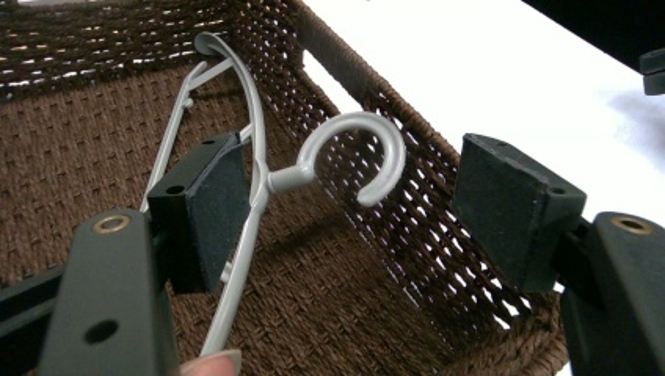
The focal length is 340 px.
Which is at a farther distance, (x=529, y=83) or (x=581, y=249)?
(x=529, y=83)

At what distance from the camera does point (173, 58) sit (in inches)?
13.53

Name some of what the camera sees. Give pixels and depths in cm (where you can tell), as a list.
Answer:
- hanger [258,166]
- basket wall [439,235]: 19.7 cm

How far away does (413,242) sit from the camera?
0.220 meters

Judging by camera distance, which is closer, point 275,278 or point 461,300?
point 461,300

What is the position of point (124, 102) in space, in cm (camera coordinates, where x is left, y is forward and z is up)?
(18.6, 30.3, 7.7)

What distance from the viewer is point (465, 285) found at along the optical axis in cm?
19.3

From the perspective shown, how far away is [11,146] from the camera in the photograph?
25.8 cm

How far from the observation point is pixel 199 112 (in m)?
0.313

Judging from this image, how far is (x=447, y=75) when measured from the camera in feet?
1.378

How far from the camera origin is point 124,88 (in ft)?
1.027

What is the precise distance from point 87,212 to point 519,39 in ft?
1.920

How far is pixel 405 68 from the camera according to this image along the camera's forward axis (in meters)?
0.416

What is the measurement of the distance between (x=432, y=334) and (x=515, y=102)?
0.314 metres

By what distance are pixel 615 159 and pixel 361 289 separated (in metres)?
0.348

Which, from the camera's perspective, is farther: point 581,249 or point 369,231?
point 369,231

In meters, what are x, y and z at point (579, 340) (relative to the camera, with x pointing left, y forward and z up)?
(-0.051, 0.070, -0.032)

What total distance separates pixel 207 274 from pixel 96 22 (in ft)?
1.036
